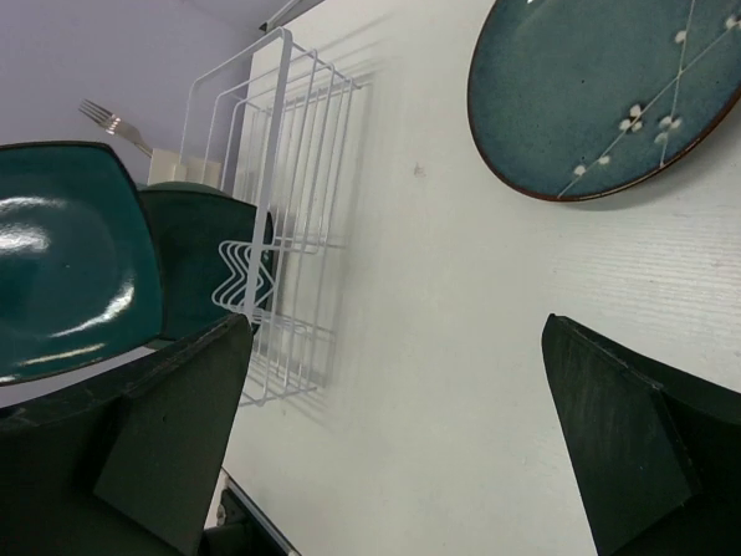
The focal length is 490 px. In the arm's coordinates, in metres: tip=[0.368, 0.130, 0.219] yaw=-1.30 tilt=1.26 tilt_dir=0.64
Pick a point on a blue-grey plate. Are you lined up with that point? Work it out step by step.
Blue-grey plate: pixel (612, 61)
Going straight down, the gripper lands at: (672, 344)
Error right in the image ≈ -0.009 m
Error up in the image ≈ 0.187 m
Image right, in the arm's axes = (cos(yaw), sin(yaw)) = (cos(-1.30), sin(-1.30)) = (0.267, -0.964)
Image up, in the arm's axes = (-sin(yaw), cos(yaw)) = (0.964, 0.267)
Move = error right × image right + error up × image up = -0.009 × (0.267, -0.964) + 0.187 × (0.964, 0.267) = (0.178, 0.059) m
Target = tip + move = (0.368, 0.130) + (0.178, 0.059) = (0.546, 0.189) m
Length of the move = √(0.178² + 0.059²) = 0.188 m
Lined up (within 0.02 m)? 0.188 ≥ 0.02, so no
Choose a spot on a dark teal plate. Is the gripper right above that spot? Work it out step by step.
Dark teal plate: pixel (81, 294)
Going straight down, the gripper lands at: (672, 344)
Error right in the image ≈ -0.351 m
Error up in the image ≈ 0.048 m
Image right, in the arm's axes = (cos(yaw), sin(yaw)) = (cos(-1.30), sin(-1.30)) = (0.267, -0.964)
Image up, in the arm's axes = (-sin(yaw), cos(yaw)) = (0.964, 0.267)
Move = error right × image right + error up × image up = -0.351 × (0.267, -0.964) + 0.048 × (0.964, 0.267) = (-0.047, 0.351) m
Target = tip + move = (0.368, 0.130) + (-0.047, 0.351) = (0.321, 0.481) m
Length of the move = √((-0.047)² + 0.351²) = 0.354 m
Lined up (within 0.02 m)? 0.354 ≥ 0.02, so no
